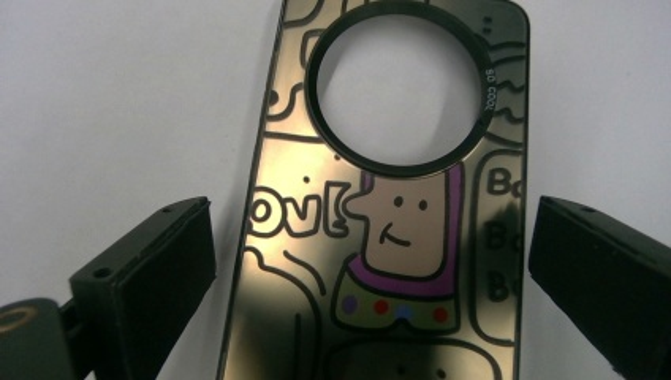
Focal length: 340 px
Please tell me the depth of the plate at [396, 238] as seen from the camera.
Looking through the camera, the plate at [396, 238] is about 9.5 centimeters away.
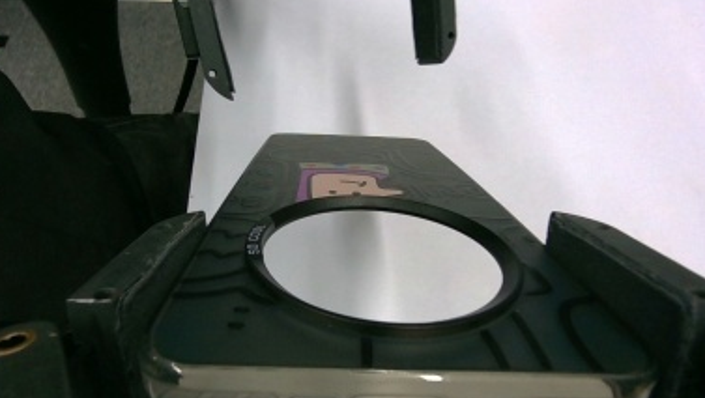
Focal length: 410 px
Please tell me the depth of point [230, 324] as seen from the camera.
Looking through the camera, point [230, 324] is about 6.7 centimeters away.
